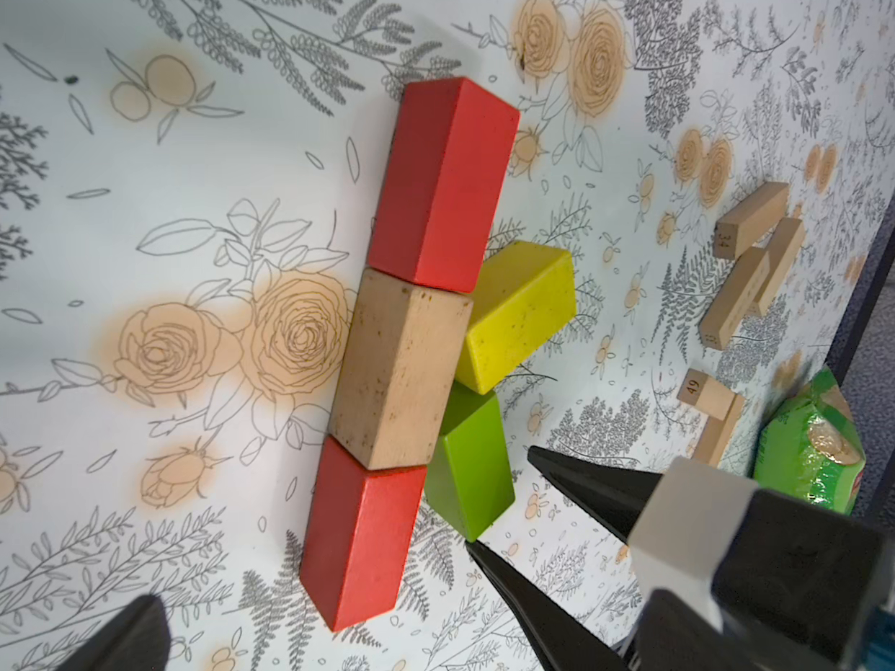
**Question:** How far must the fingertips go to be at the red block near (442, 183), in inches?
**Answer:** 4.3 inches.

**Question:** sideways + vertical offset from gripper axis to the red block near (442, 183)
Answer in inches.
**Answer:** Right: 0.5 inches / up: 2.4 inches.

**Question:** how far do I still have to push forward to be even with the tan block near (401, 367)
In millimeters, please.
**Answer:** 74 millimeters.

